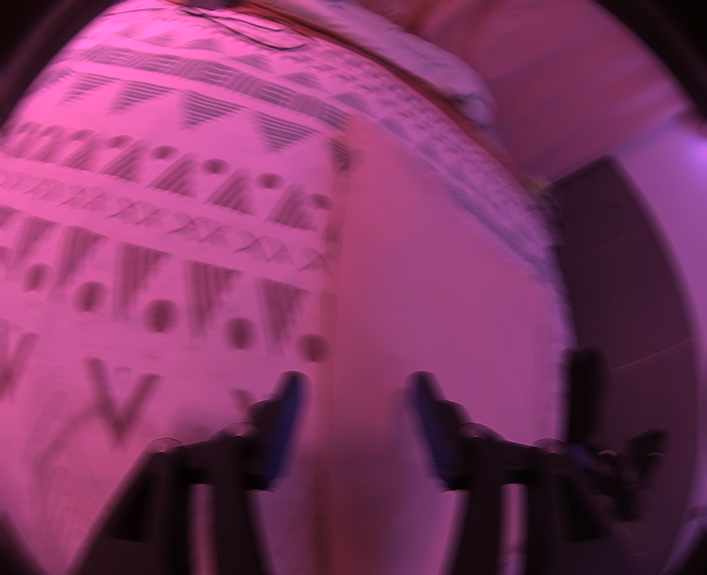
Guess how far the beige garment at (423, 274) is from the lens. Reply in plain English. Seen from the camera, the beige garment at (423, 274) lies at a depth of 18 cm.
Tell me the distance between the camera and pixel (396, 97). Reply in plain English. The picture puts pixel (396, 97) at a depth of 42 cm.
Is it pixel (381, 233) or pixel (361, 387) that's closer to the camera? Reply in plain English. Of pixel (381, 233) and pixel (361, 387), the shallower in depth is pixel (361, 387).
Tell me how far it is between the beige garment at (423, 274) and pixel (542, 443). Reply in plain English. Between the beige garment at (423, 274) and pixel (542, 443), the distance is 14 cm.
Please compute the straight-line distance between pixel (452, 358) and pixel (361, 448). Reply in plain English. From pixel (452, 358) to pixel (361, 448) it is 8 cm.
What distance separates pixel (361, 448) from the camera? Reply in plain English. From where the picture was taken, pixel (361, 448) is about 12 cm away.
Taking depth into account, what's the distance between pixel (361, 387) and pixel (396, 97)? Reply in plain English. distance from pixel (361, 387) to pixel (396, 97) is roughly 54 cm
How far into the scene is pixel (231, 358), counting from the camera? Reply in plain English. The camera sees pixel (231, 358) at a depth of 13 cm.
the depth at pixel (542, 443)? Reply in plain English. The estimated depth of pixel (542, 443) from the camera is 6 cm.
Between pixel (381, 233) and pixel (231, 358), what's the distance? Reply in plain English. The distance separating pixel (381, 233) and pixel (231, 358) is roughly 12 cm.
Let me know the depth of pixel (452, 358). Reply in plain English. The distance between the lens and pixel (452, 358) is 17 cm.
